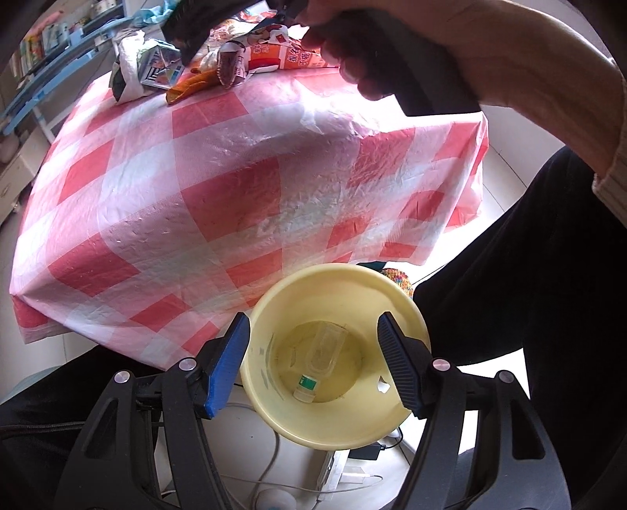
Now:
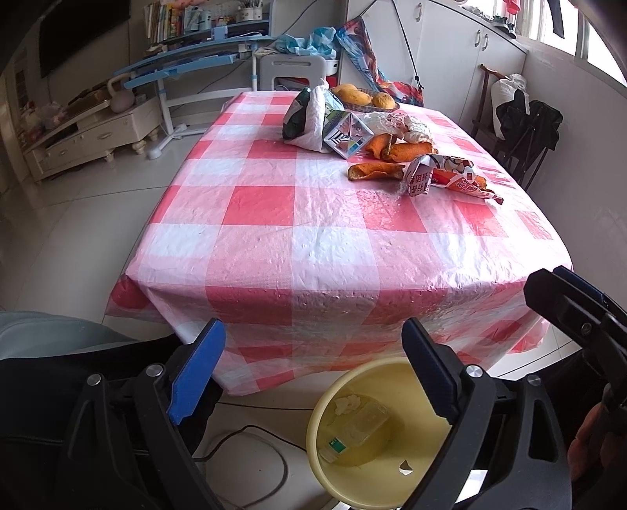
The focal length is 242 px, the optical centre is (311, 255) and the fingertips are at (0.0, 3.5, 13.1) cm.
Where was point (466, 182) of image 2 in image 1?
[295, 52]
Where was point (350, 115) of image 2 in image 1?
[158, 47]
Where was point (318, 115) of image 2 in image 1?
[129, 64]
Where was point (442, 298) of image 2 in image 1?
[276, 173]
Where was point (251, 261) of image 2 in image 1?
[71, 223]
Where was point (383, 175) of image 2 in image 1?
[203, 84]
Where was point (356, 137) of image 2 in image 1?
[173, 64]
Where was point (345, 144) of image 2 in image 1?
[163, 76]
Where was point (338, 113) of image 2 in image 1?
[148, 51]
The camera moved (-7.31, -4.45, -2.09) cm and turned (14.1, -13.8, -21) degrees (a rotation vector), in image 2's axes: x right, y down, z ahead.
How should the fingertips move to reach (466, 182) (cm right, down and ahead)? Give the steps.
In image 1: (295, 52)
Lens distortion: too large to triangulate
Estimated depth ≈ 20.1 cm
Right of the camera ≈ 15.7 cm
Down from the camera ≈ -7.4 cm
From the fingertips = (right, down, depth) − fingertips = (15.7, -7.4, 20.1) − (0.0, 3.5, 13.1) = (15.7, -10.9, 7.0) cm
Between the fingers? no
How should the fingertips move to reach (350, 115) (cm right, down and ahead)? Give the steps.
In image 1: (158, 47)
Lens distortion: too large to triangulate
Estimated depth ≈ 21.8 cm
Right of the camera ≈ 4.0 cm
Down from the camera ≈ -14.4 cm
From the fingertips = (right, down, depth) − fingertips = (4.0, -14.4, 21.8) − (0.0, 3.5, 13.1) = (4.0, -17.9, 8.7) cm
Between the fingers? no
